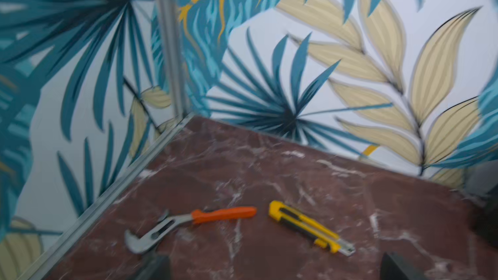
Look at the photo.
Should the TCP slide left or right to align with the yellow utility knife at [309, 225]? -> right
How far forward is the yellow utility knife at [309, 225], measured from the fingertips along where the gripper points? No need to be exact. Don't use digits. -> twenty-two centimetres
